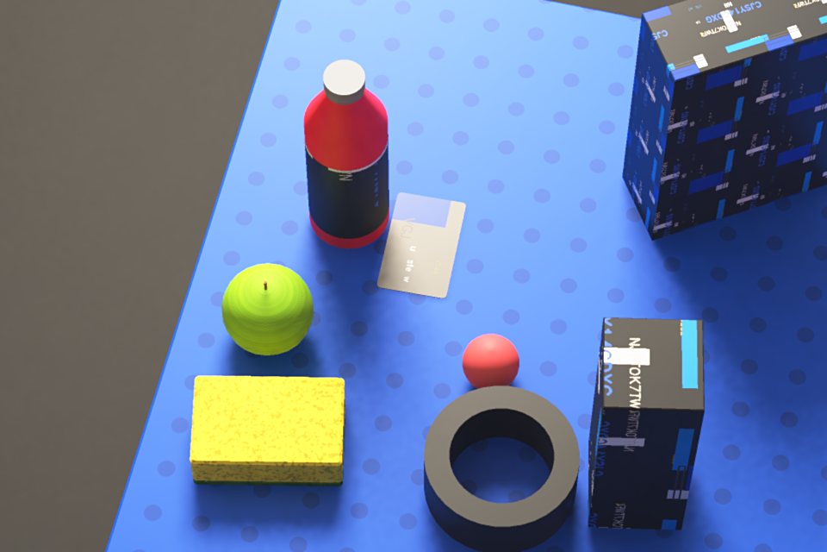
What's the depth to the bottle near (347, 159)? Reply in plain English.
Looking through the camera, the bottle near (347, 159) is about 2.12 meters away.
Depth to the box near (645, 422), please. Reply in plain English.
By my estimate, the box near (645, 422) is 1.96 meters from the camera.
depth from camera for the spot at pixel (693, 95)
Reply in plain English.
From the lens, the spot at pixel (693, 95) is about 2.06 meters away.
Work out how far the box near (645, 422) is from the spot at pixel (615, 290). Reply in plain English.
The direct distance between the box near (645, 422) and the spot at pixel (615, 290) works out to 0.27 meters.
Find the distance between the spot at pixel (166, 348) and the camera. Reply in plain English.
From the lens, the spot at pixel (166, 348) is about 2.89 meters away.
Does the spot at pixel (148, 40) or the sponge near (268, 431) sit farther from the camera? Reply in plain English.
Comparing the spot at pixel (148, 40) with the sponge near (268, 431), the object at greater depth is the spot at pixel (148, 40).
